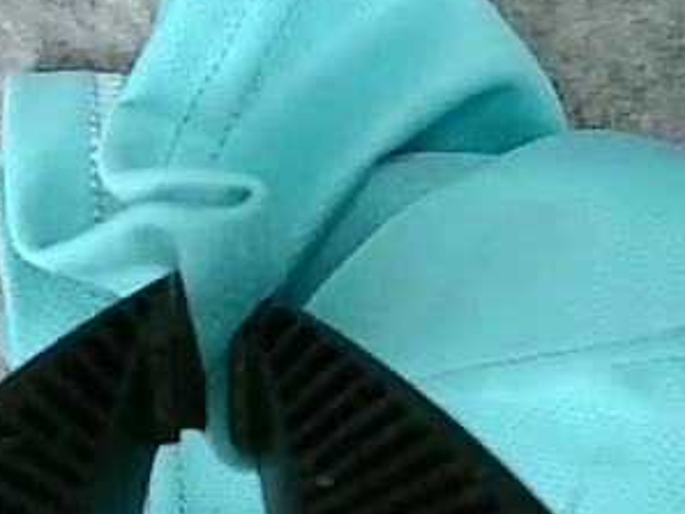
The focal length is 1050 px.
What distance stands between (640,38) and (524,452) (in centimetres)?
6.9

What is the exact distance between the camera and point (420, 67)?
0.151 metres

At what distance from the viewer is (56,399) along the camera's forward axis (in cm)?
10.7

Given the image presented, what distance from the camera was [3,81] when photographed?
16.9 centimetres

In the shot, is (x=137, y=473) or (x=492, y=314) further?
(x=492, y=314)

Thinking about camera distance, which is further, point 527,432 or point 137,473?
point 527,432

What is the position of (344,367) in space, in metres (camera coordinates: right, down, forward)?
(0.000, 0.012, 0.115)

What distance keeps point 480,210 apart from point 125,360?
62 millimetres

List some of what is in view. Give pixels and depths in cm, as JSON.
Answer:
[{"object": "teal shirt", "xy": [510, 289], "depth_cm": 15.5}]

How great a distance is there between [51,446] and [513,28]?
10.5 centimetres

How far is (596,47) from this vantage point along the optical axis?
173 mm

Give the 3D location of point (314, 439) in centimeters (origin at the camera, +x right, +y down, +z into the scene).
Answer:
(-0.3, 1.8, 10.6)

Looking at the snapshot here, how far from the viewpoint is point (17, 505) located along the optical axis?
0.306 feet

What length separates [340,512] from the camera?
9.6cm

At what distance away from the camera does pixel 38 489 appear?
95mm

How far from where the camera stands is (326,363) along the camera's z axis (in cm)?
11.8
